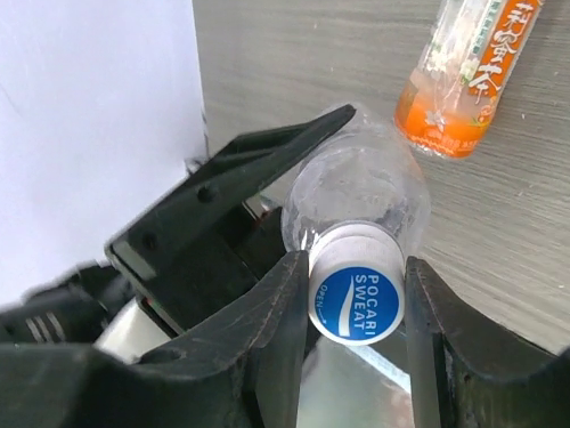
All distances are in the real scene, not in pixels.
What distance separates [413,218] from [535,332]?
0.251m

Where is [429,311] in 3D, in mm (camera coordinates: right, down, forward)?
(29, 19, 96)

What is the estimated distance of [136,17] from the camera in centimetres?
72.2

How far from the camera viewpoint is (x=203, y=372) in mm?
63

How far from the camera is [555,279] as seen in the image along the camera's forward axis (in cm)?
32.8

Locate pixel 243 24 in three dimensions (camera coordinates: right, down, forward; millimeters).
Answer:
(-46, -220, 586)

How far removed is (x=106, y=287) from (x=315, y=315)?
8.65 inches

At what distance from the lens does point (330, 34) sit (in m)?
0.463

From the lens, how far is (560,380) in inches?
1.43

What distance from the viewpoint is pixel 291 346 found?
119 mm

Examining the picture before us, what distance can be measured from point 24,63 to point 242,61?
0.278 metres

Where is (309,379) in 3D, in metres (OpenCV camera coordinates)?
(0.036, 0.230, 0.691)

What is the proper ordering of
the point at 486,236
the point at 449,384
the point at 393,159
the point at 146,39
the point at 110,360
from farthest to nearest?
the point at 146,39, the point at 486,236, the point at 393,159, the point at 449,384, the point at 110,360

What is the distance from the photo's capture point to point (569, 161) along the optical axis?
29.7 cm

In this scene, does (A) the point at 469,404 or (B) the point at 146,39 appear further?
(B) the point at 146,39

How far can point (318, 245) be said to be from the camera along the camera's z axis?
0.146 m

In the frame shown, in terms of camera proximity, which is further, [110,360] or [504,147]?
[504,147]

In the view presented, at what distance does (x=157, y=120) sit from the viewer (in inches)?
31.05

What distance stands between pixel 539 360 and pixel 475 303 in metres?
0.357

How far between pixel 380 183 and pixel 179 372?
0.125 m

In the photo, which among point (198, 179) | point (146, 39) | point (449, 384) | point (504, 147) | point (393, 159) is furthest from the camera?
point (146, 39)

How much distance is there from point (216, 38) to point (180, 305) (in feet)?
1.629

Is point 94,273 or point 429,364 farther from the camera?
point 94,273
